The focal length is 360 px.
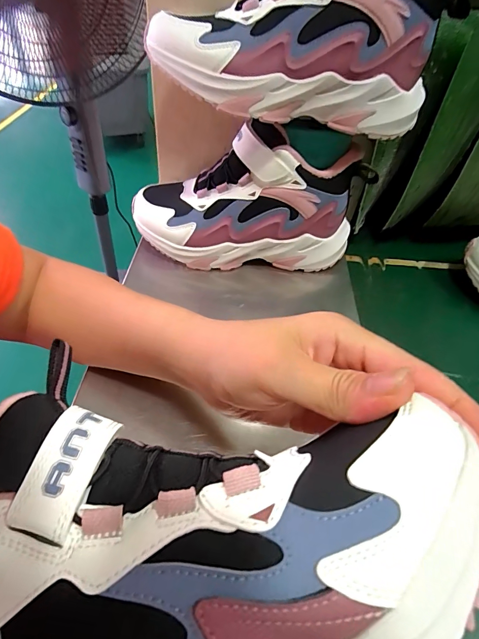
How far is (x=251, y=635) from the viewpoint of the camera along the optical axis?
107 mm

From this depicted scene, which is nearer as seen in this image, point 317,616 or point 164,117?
point 317,616

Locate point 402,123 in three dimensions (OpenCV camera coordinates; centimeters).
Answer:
(12.9, -16.0, 30.6)

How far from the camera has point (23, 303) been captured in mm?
278

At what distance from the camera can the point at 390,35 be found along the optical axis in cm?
26.8

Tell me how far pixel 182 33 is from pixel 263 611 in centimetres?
34.0

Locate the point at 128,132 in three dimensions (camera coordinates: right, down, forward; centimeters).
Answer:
(-68.1, -112.5, 208.8)

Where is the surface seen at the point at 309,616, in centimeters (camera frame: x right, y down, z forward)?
(1.8, 8.3, 10.8)

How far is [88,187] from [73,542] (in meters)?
0.98

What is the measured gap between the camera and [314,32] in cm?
26.4

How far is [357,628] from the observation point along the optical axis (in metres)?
0.11

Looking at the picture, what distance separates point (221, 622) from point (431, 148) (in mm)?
426

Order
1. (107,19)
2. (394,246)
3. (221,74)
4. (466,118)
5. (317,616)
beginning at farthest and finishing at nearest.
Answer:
(107,19) → (394,246) → (466,118) → (221,74) → (317,616)

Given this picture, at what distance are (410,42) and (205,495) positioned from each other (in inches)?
12.99

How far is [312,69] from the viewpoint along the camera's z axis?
272 mm

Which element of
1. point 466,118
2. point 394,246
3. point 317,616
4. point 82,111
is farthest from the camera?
point 82,111

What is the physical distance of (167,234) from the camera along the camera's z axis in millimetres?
368

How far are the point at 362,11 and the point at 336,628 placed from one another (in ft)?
1.14

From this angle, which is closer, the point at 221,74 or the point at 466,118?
the point at 221,74

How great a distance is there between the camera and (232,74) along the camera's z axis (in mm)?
265

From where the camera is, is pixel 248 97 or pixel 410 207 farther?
pixel 410 207

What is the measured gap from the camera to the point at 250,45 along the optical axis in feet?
0.87

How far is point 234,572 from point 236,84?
29.8 cm
